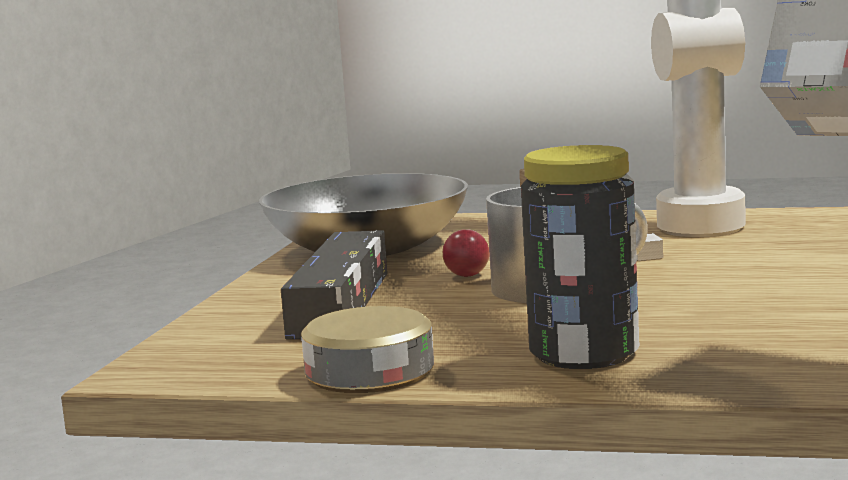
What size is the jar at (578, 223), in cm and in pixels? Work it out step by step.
Real size ≈ 14.4 cm
Endpoints: (576, 145), (583, 368)
Size in the image = √((583 - 576)² + (368 - 145)²) = 223 px
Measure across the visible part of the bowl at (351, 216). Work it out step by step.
Real size ≈ 17.0 cm
Endpoints: (269, 220), (457, 211)
Size in the image = √((457 - 269)² + (220 - 211)²) = 188 px
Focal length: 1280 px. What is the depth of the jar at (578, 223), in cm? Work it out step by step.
Distance from the camera = focal length × real size / size in the image = 1280 × 14.4 / 223 = 82.7 cm
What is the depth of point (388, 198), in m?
1.284
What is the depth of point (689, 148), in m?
1.159
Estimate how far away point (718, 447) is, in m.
0.740
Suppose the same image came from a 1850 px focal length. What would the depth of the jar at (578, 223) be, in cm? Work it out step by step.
Distance from the camera = focal length × real size / size in the image = 1850 × 14.4 / 223 = 119.5 cm
